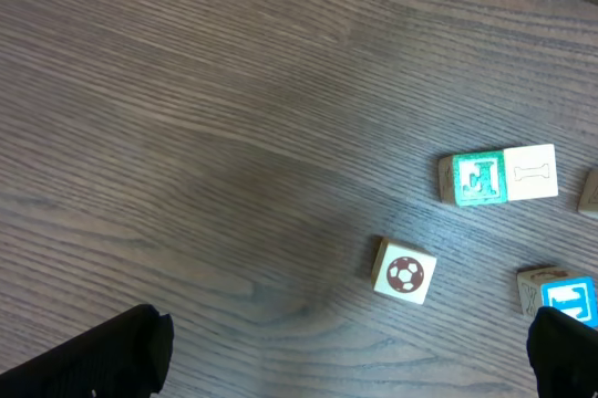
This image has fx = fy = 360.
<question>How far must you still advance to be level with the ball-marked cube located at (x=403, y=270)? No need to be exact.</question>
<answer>10 cm.</answer>
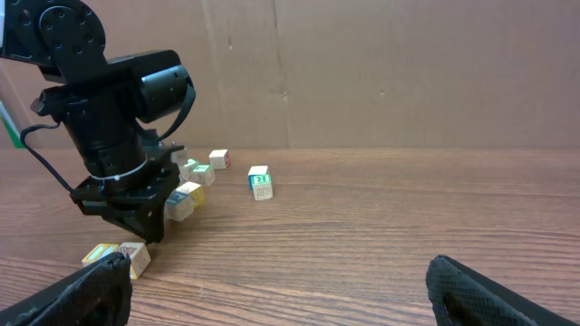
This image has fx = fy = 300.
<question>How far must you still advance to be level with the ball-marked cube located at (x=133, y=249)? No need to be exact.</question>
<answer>20 cm.</answer>
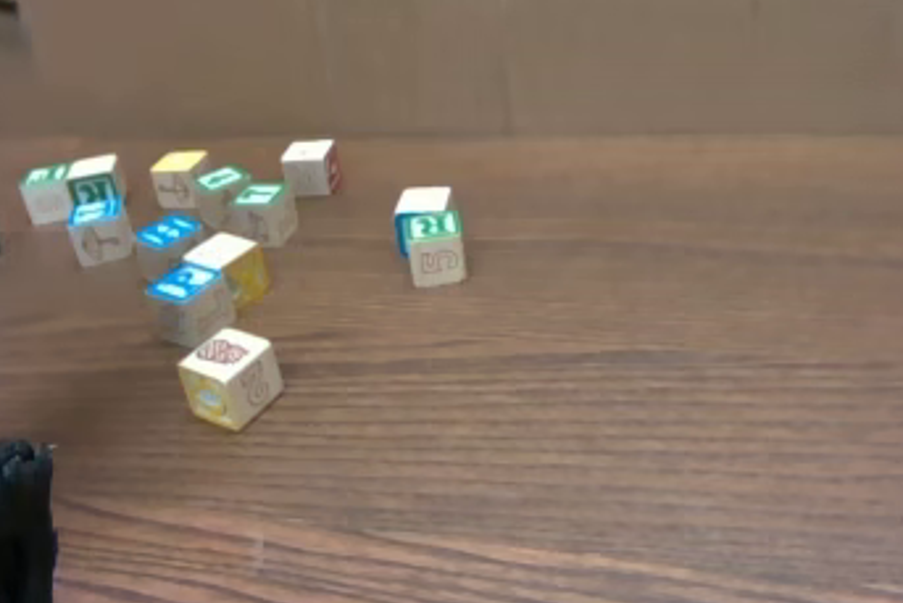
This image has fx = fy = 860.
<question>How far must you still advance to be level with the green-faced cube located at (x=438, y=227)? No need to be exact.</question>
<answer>34 cm.</answer>
